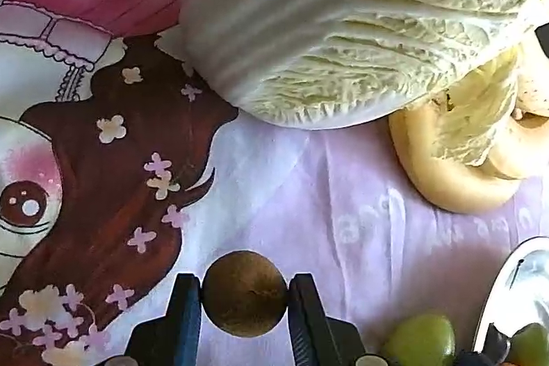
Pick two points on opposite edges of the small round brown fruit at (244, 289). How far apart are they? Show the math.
True size ≈ 2.6 cm
Endpoints: (244, 250), (244, 337)
Size in pixels = 337 - 250 = 87 px
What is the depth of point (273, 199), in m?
0.197
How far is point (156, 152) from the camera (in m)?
0.182
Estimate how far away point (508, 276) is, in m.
0.207
